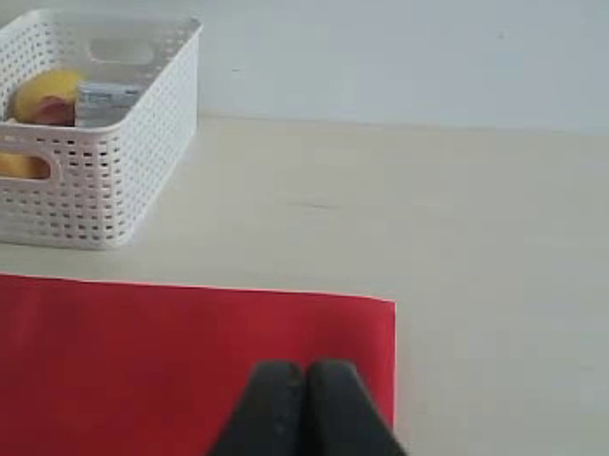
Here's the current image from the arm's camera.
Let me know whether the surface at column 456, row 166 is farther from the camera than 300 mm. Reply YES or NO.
YES
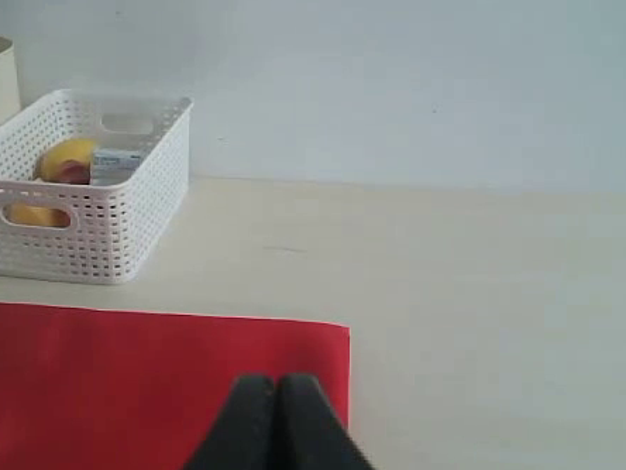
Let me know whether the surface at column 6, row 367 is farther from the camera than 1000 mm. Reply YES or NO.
NO
